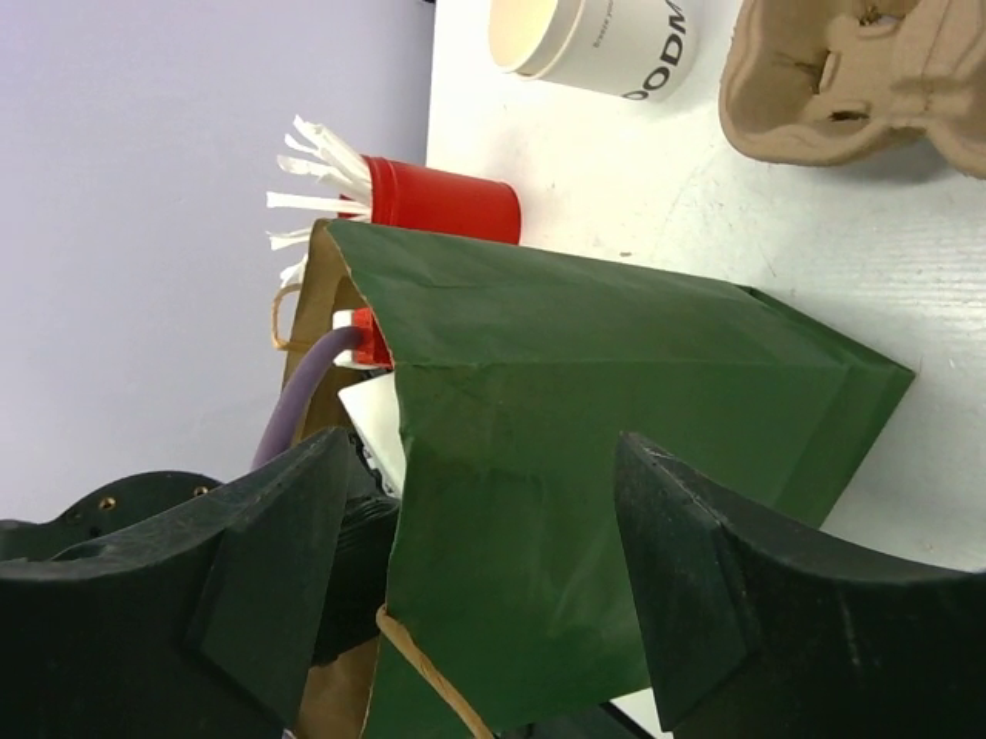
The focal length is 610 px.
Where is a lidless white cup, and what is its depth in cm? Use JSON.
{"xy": [627, 50], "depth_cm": 38.6}
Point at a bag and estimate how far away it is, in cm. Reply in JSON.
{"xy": [532, 354], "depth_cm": 18.9}
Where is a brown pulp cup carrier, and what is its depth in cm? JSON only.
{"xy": [829, 80], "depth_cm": 31.7}
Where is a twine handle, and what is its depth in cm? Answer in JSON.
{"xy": [392, 627], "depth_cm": 19.1}
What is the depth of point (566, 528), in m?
0.22
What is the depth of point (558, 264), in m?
0.27
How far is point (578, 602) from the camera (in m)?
0.24
